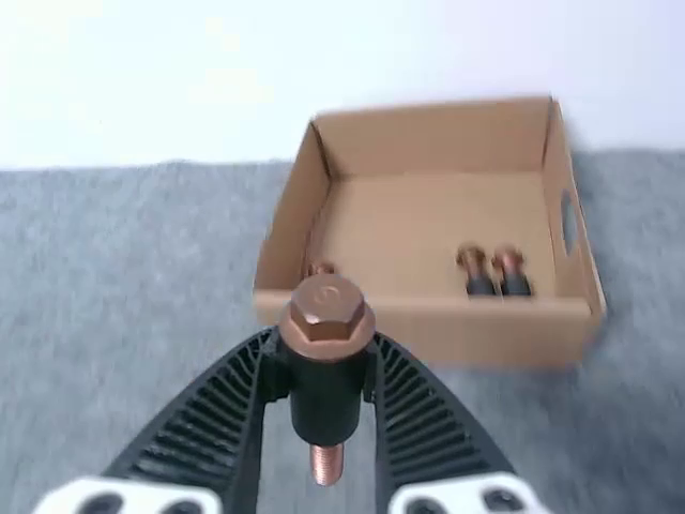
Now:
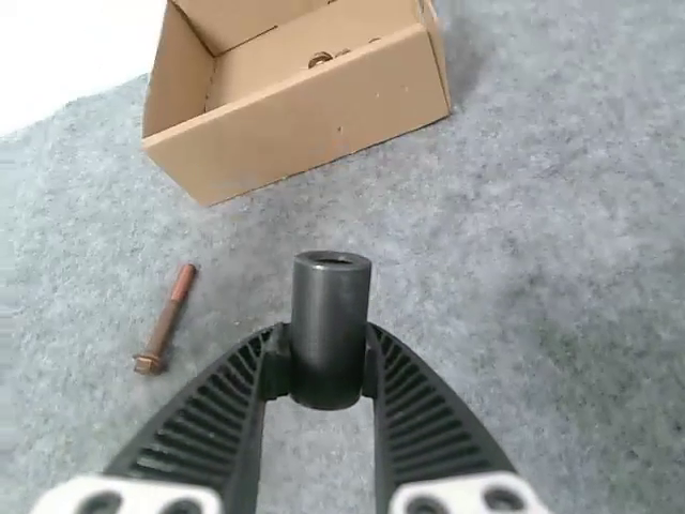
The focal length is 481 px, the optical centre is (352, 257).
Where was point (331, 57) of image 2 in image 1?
[453, 239]
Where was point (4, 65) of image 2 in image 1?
[123, 112]
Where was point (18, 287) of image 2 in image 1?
[64, 359]
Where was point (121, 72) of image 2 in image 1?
[233, 154]
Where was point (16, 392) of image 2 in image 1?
[29, 492]
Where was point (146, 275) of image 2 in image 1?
hidden
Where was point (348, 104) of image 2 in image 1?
[475, 337]
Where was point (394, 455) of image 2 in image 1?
on the gripper
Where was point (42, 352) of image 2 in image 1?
[68, 456]
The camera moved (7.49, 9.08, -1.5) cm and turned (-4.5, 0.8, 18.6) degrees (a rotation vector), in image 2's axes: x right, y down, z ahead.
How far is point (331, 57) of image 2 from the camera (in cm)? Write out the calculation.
In image 1: (453, 239)
Lens distortion: small
Without the rotation = (453, 239) rotated by (4.5, -0.8, -18.6) degrees = (430, 171)
Parallax in y = 171 - 57 = 114 px
Pixels from centre = 171 - 257 = -86 px
Depth = (focal length * move down - pixels from centre * move ahead) / parallax = (481 * 9.08 - (-86) * (-1.5)) / 114 = (4367.48 - 129) / 114 = 4238.48 / 114 = 37.2 cm
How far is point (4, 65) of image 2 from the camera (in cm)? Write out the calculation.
In image 1: (123, 112)
Lens distortion: small
Without the rotation = (123, 112) rotated by (4.5, -0.8, -18.6) degrees = (68, 154)
Parallax in y = 154 - 65 = 89 px
Pixels from centre = 154 - 257 = -103 px
Depth = (focal length * move down - pixels from centre * move ahead) / parallax = (481 * 9.08 - (-103) * (-1.5)) / 89 = (4367.48 - 154.5) / 89 = 4212.98 / 89 = 47.3 cm
